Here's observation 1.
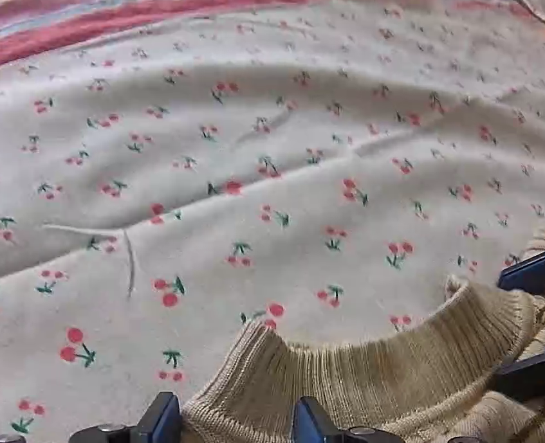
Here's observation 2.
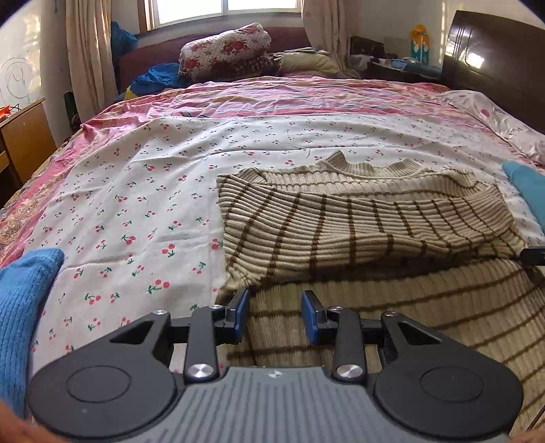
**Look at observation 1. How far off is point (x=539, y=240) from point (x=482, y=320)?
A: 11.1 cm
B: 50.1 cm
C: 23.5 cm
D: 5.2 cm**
A

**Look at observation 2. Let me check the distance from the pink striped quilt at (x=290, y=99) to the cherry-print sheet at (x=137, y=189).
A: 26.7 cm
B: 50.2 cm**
B

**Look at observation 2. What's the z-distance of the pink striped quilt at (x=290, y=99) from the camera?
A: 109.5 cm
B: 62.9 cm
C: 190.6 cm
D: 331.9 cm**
B

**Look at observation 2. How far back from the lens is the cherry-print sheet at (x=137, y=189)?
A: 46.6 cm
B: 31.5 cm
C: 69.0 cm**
B

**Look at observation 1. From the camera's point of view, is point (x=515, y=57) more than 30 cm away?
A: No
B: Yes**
B

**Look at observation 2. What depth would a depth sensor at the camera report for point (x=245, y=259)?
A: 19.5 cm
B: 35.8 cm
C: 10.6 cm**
A

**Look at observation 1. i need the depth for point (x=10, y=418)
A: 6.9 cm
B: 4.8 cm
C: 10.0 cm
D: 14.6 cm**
D

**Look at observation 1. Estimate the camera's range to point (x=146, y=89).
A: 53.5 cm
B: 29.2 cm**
B

